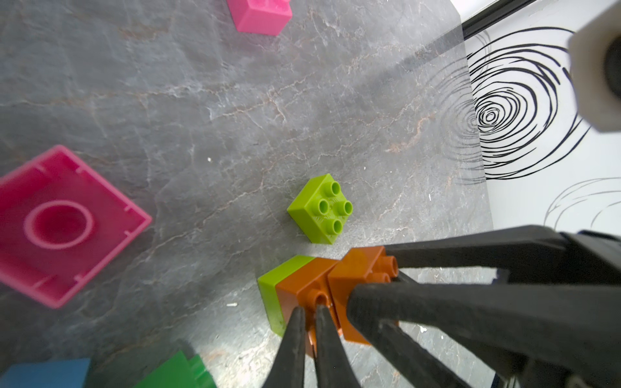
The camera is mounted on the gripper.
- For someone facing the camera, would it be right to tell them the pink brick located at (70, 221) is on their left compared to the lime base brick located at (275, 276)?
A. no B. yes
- A. no
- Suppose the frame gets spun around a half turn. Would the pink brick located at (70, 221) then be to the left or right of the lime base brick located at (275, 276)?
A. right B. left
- A. right
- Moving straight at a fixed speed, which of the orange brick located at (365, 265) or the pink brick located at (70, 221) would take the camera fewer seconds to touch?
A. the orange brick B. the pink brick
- B. the pink brick
